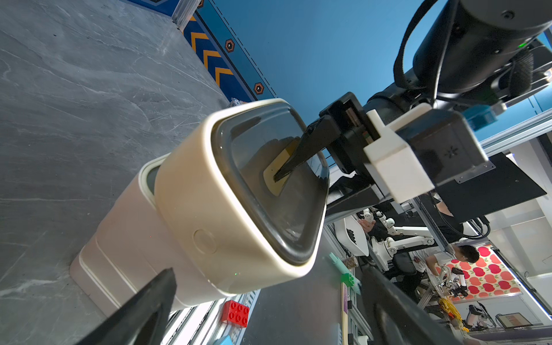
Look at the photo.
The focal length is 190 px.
How far is the dark lid near (251, 137) from my fingertips? Reply in plain English. -> It measures 91 millimetres.
